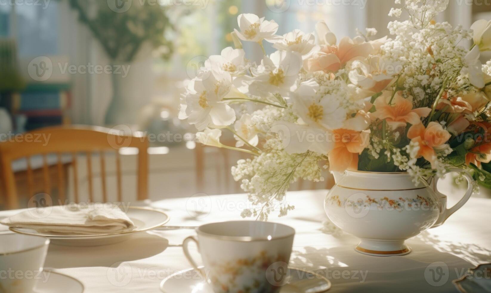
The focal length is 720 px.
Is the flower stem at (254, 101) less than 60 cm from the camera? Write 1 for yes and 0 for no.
0
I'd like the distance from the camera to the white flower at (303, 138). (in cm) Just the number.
90.5
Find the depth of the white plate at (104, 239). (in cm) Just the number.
102.7
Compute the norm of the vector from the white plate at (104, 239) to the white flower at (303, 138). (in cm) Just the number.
33.3
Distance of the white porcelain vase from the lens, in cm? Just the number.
95.3
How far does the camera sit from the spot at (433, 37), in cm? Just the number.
95.5
